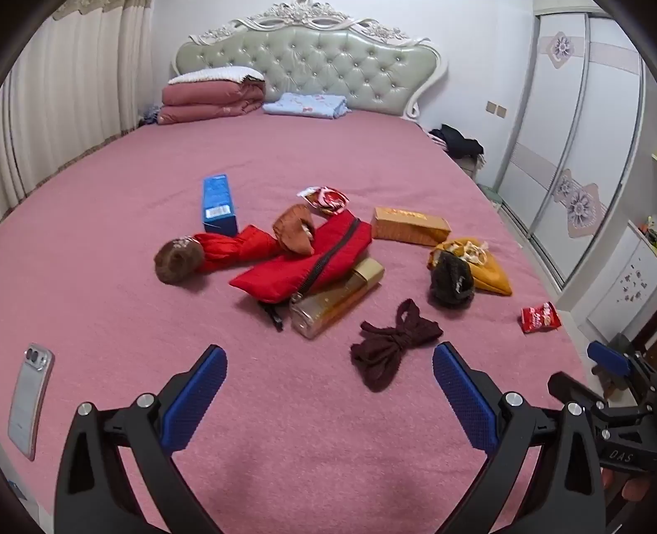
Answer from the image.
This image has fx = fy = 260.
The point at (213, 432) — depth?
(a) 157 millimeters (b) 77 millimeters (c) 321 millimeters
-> a
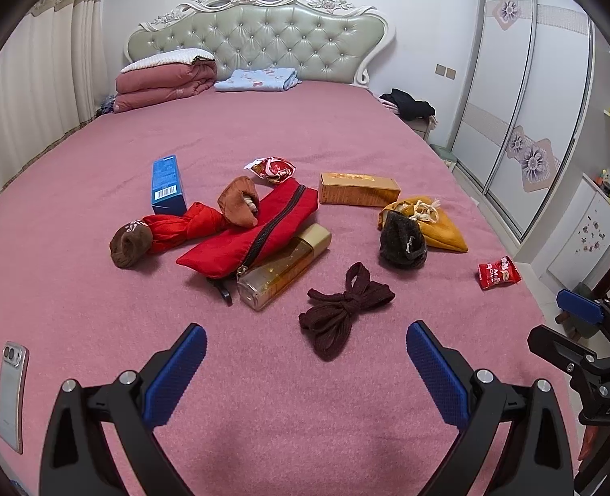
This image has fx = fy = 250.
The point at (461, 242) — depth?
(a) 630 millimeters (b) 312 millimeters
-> b
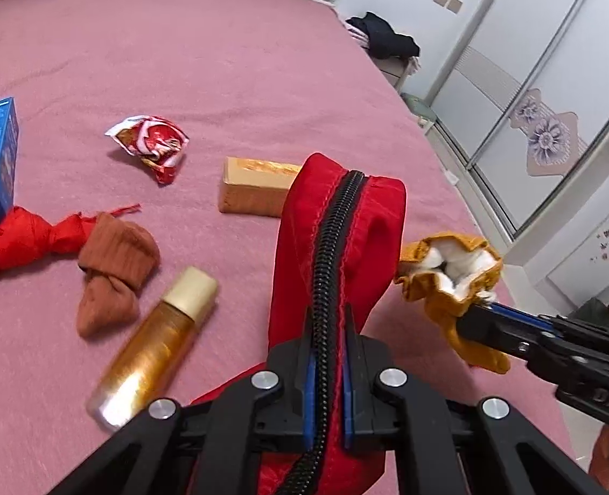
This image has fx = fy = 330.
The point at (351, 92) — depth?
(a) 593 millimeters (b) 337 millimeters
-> a
